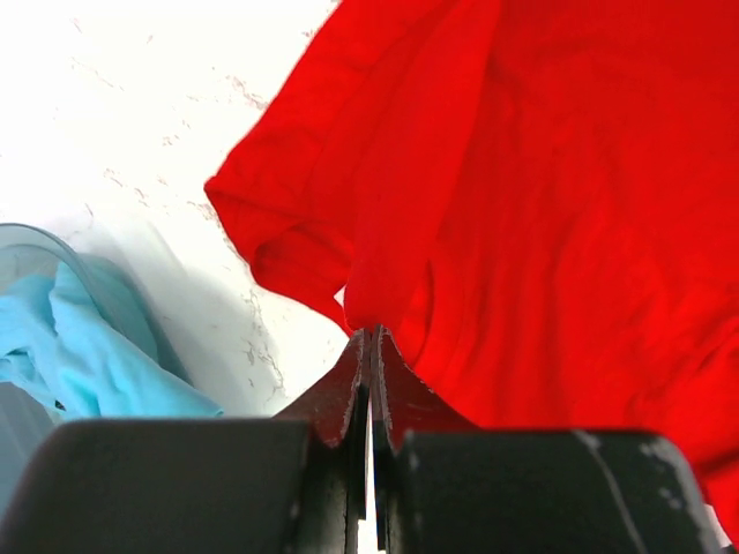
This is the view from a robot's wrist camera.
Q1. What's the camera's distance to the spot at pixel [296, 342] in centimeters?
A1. 35.5

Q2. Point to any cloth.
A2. [485, 208]

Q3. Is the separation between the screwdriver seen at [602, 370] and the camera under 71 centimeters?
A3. not visible

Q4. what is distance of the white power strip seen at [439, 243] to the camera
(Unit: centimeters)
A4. no white power strip in this image

